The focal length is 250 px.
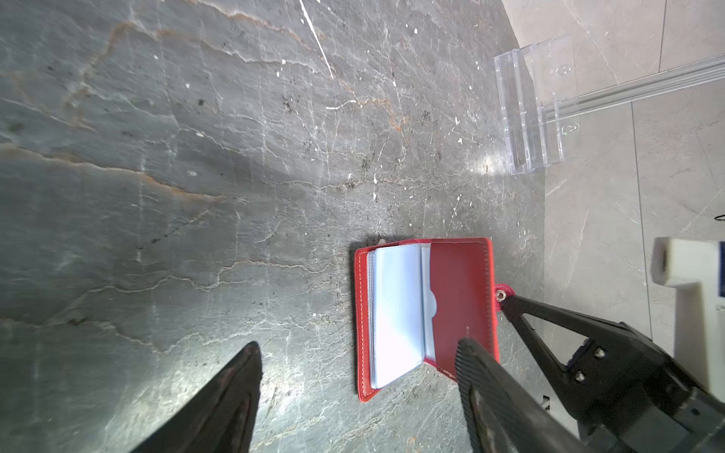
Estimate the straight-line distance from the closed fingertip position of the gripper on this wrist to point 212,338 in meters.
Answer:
0.081

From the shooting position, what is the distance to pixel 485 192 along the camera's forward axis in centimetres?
38.8

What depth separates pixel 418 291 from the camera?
228 millimetres

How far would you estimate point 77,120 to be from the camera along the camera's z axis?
0.098 metres

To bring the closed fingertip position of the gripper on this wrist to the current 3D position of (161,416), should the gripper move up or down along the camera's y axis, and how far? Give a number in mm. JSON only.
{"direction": "down", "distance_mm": 32}

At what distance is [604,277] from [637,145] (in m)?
0.318

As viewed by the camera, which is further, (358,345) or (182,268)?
(358,345)

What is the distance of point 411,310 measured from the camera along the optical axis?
22.2cm

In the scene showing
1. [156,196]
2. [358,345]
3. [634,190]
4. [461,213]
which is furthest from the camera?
[634,190]

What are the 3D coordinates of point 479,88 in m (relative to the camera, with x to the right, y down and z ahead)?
(0.181, -0.182, 0.389)

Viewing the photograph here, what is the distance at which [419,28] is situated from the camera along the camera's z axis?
10.80 inches

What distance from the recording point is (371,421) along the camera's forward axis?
0.199 metres

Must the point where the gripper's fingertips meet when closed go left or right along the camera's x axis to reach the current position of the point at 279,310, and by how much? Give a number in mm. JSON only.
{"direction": "left", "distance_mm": 48}

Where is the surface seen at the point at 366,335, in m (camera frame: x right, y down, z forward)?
(0.004, 0.086, 0.192)

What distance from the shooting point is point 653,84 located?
620 millimetres

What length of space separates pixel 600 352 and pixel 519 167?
1.227ft

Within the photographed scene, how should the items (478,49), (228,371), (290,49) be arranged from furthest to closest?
(478,49) → (290,49) → (228,371)

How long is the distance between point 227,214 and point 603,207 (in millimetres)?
853

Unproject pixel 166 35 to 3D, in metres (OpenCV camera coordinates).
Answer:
(-0.092, -0.079, 0.119)

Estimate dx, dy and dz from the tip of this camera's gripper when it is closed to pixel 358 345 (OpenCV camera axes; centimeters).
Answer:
(-0.2, 4.0, 9.5)

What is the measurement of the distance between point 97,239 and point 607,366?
0.295 meters

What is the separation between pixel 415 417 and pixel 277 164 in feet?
0.807

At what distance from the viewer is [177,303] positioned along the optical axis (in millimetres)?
117

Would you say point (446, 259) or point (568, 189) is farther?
point (568, 189)

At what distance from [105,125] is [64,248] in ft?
0.155

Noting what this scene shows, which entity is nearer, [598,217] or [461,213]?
[461,213]

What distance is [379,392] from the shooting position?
0.207 meters
